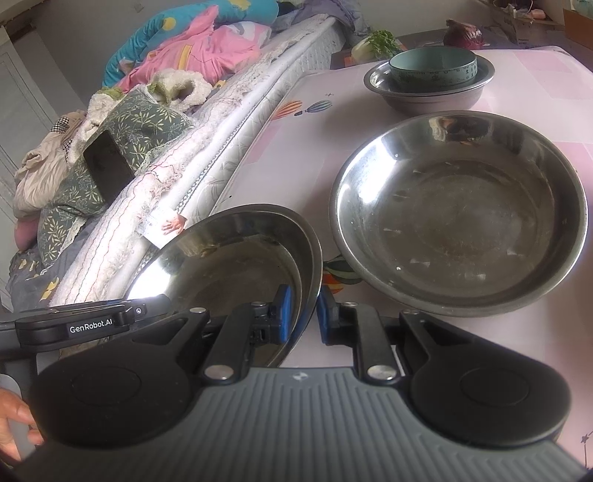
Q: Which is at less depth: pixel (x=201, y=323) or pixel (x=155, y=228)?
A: pixel (x=201, y=323)
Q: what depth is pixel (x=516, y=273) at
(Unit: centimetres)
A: 13.9
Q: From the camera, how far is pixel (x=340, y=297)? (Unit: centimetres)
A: 19.3
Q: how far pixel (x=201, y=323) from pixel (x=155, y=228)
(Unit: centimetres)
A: 32.8
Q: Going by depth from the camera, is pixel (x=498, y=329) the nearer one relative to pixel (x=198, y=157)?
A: yes
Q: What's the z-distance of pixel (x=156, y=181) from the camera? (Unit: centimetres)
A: 35.9
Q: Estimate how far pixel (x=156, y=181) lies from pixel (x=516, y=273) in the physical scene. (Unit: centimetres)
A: 42.3
